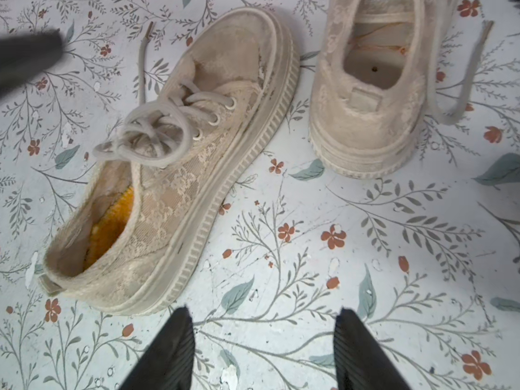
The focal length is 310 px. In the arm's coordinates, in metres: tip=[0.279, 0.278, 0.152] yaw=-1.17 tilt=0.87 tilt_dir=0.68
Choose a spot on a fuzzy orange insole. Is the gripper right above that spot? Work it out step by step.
Fuzzy orange insole: at (111, 223)
Spot straight below the gripper: (324, 300)
Error right in the image: about -0.143 m
Error up in the image: about 0.047 m
Image right, in the arm's axes = (cos(yaw), sin(yaw)) = (cos(-1.17), sin(-1.17)) = (0.390, -0.921)
Image up, in the arm's axes = (-sin(yaw), cos(yaw)) = (0.921, 0.390)
Move = error right * image right + error up * image up = -0.143 * (0.390, -0.921) + 0.047 * (0.921, 0.390) = (-0.012, 0.150) m
Target = tip + move = (0.279, 0.278) + (-0.012, 0.150) = (0.267, 0.428) m
Distance to move = sqrt((-0.012)^2 + 0.150^2) = 0.150 m
Lined up (within 0.02 m)? 0.150 >= 0.02, so no
